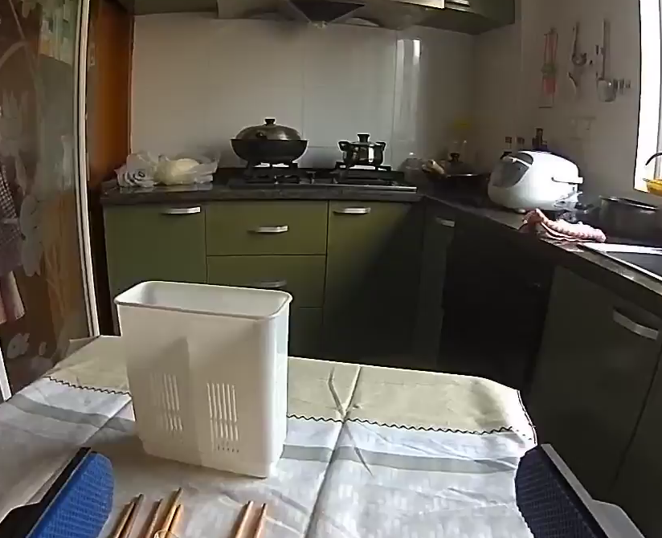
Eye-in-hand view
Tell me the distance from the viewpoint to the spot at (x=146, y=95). 2.16 meters.
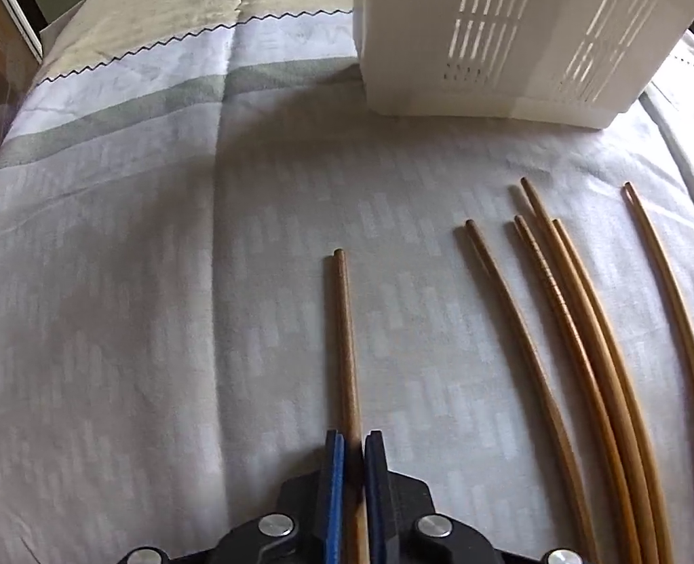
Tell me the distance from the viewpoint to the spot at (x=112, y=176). 0.17 meters.
